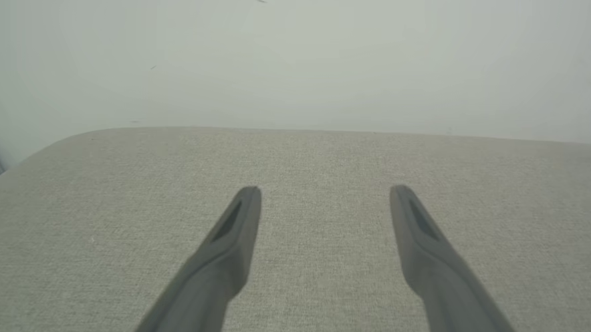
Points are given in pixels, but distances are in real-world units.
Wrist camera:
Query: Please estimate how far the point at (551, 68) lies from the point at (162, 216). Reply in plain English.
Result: Looks like 69.6 cm.
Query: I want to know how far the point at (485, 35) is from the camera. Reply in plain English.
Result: 55.4 cm, roughly.
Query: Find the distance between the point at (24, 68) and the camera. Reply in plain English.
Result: 69.6 cm, roughly.
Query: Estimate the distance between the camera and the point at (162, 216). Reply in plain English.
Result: I'd estimate 31.6 cm.
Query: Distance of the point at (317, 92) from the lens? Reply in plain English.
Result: I'd say 64.1 cm.
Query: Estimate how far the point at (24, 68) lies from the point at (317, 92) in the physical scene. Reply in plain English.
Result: Around 58.0 cm, point to point.
